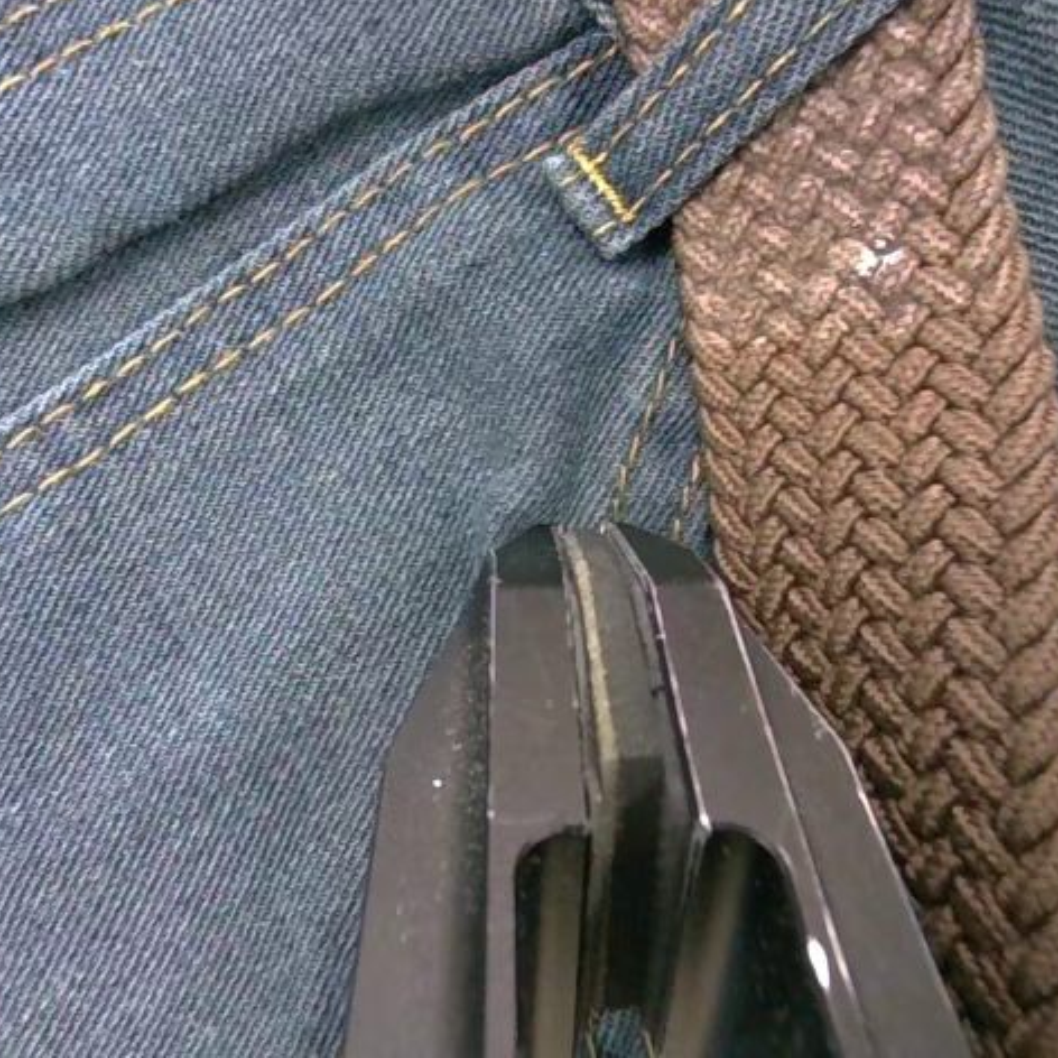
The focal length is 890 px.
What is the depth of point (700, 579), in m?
0.072
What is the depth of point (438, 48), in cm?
9.2
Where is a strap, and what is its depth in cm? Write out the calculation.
Location: (899, 545)
Edge pixels: (834, 70), (960, 1008)
Apparent span = √((960 - 834)² + (1008 - 70)²) = 946 px
Physical span ≈ 8.4 cm
Distance = focal length · physical span / apparent span = 890 · 8.4 / 946 = 7.9 cm
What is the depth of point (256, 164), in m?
0.091
